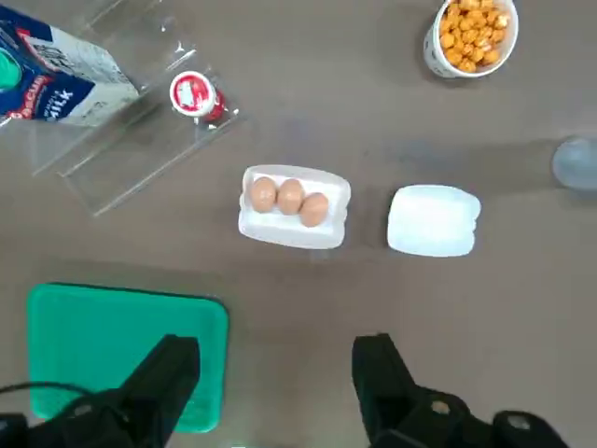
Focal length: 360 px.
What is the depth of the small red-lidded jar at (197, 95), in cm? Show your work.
Real span ≈ 5.4 cm
Edges: (176, 109), (212, 87)
Span in the image = √((212 − 176)² + (109 − 87)²) = 42 px
Distance from the camera = focal length × real span ÷ span in the image = 360 × 5.4 ÷ 42 = 46.3 cm
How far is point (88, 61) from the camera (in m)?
0.40
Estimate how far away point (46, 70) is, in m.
0.33
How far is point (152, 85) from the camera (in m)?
0.56
